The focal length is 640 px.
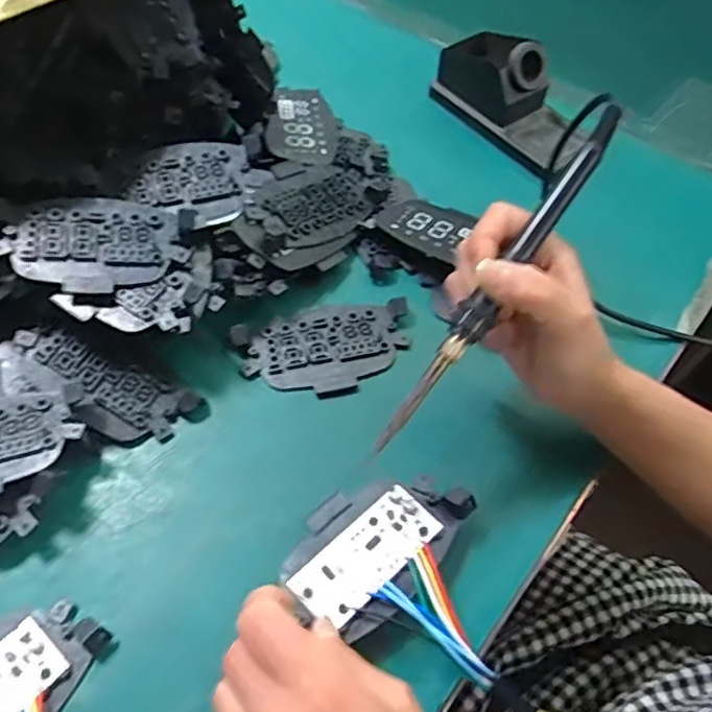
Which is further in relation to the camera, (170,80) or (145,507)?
(170,80)

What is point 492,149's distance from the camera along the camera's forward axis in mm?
570

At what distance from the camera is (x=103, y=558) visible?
362mm

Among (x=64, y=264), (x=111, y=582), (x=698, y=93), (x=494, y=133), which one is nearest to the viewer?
(x=111, y=582)

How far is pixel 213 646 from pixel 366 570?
0.092m

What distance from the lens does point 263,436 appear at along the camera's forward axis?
1.316 feet

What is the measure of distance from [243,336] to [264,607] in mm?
207

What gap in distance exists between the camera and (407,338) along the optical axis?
44.7 centimetres

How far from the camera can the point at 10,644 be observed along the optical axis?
328 mm

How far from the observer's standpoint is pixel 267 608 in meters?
0.266

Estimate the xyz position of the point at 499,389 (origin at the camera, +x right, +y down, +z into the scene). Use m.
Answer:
(0.095, 0.022, 0.425)

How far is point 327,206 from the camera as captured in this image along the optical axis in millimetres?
483

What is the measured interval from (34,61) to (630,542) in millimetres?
632

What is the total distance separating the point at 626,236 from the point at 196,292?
425 millimetres

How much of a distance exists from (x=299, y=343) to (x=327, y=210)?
0.110 meters

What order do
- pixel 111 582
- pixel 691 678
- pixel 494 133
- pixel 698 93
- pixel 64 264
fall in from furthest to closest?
pixel 698 93
pixel 494 133
pixel 691 678
pixel 64 264
pixel 111 582

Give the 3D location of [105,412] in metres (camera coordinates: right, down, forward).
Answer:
(-0.155, 0.035, 0.399)

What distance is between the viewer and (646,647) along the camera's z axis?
1.622 feet

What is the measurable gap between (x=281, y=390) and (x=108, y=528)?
0.432ft

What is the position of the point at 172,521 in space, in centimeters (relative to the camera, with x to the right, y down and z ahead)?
(-10.6, 9.6, 37.3)

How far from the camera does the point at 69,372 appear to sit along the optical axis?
1.327ft

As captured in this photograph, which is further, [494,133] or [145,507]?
[494,133]

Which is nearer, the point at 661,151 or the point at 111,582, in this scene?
the point at 111,582
